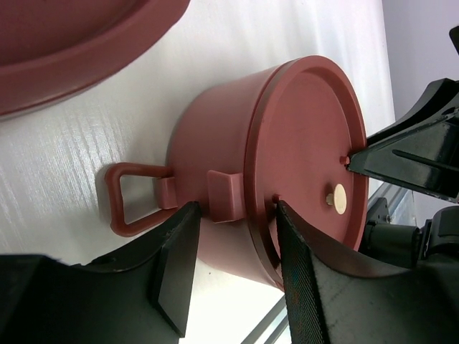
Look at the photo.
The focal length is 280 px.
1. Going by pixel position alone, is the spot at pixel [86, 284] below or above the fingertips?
Below.
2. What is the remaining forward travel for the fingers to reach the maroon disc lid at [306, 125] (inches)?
2.2 inches.
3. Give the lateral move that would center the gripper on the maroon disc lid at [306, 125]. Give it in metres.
Right 0.045 metres.
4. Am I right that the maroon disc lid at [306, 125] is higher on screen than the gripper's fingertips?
Yes.
